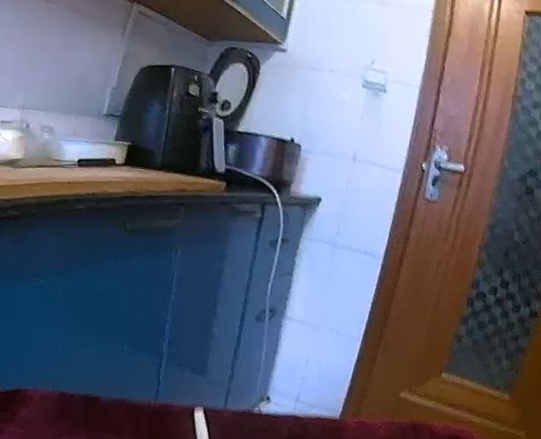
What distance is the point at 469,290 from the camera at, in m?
Estimated at 1.411 m.
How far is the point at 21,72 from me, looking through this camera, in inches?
I'd estimate 39.6 in.
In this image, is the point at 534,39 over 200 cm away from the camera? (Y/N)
N
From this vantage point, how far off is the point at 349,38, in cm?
It's about 154.6 cm away.
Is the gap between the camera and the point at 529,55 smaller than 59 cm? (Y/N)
N
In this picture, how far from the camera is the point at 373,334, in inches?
The point at 373,334 sits about 60.0 in away.
